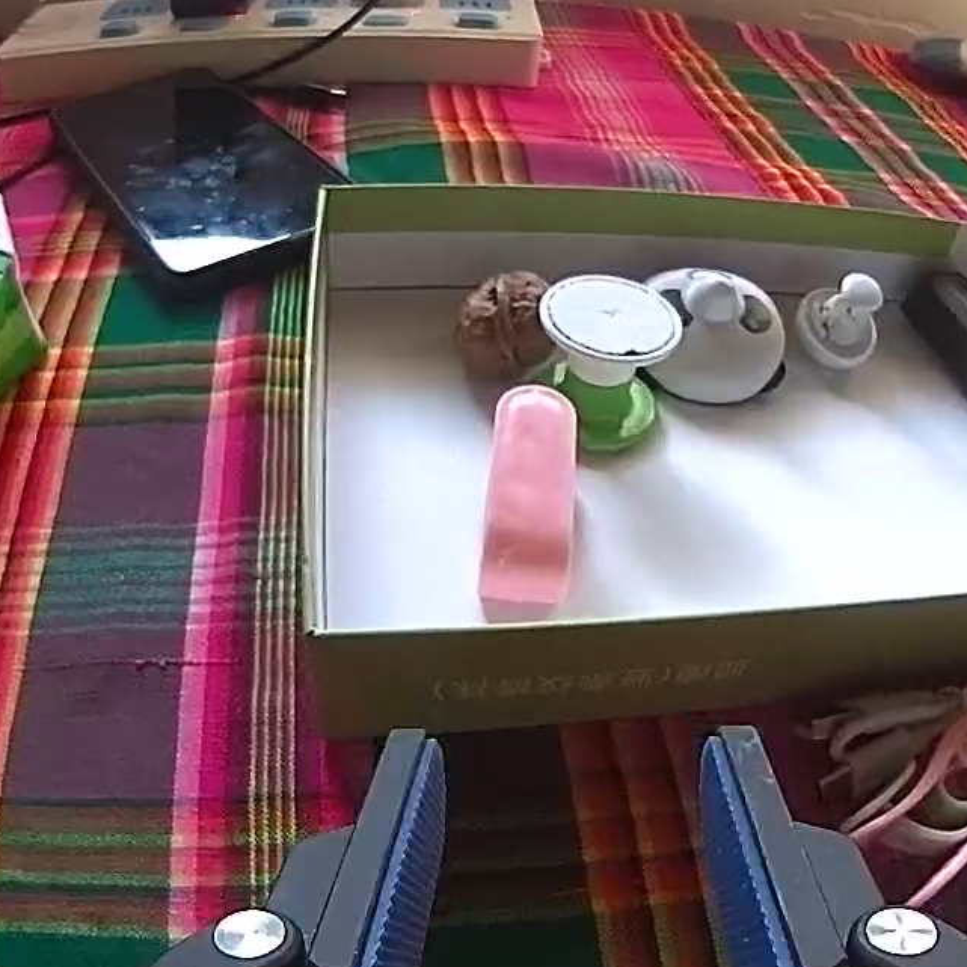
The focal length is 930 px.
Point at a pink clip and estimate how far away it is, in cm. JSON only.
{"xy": [530, 497], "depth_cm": 18.7}
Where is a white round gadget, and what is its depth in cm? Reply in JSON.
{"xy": [723, 338], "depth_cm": 24.4}
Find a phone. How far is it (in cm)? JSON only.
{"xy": [210, 187], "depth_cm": 28.0}
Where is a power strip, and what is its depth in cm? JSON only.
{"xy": [270, 36], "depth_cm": 34.8}
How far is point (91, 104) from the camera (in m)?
0.32
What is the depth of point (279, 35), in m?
0.35
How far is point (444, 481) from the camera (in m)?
0.22
